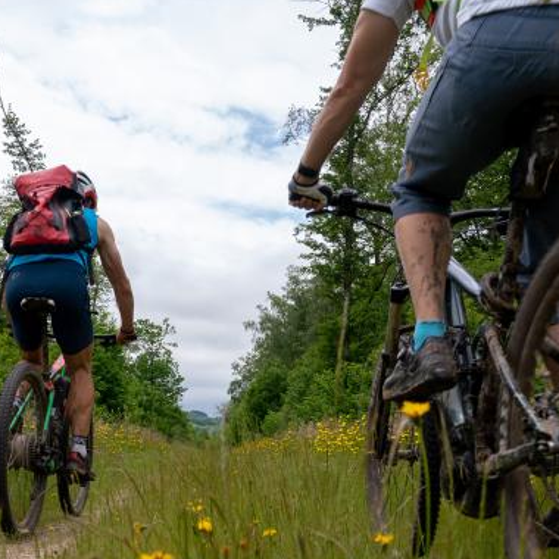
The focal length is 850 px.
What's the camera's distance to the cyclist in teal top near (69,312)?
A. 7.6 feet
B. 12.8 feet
B
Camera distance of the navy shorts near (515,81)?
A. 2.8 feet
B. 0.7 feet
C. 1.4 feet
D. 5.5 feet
D
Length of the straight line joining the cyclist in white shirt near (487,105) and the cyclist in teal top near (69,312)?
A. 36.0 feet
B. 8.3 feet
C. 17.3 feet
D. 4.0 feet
B
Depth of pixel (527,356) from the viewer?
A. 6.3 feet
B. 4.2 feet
A
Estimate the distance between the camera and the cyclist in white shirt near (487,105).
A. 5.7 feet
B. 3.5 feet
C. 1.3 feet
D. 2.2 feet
A
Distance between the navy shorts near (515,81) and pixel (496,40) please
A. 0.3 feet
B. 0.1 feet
A
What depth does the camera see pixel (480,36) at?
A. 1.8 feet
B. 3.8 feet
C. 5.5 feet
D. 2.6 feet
C
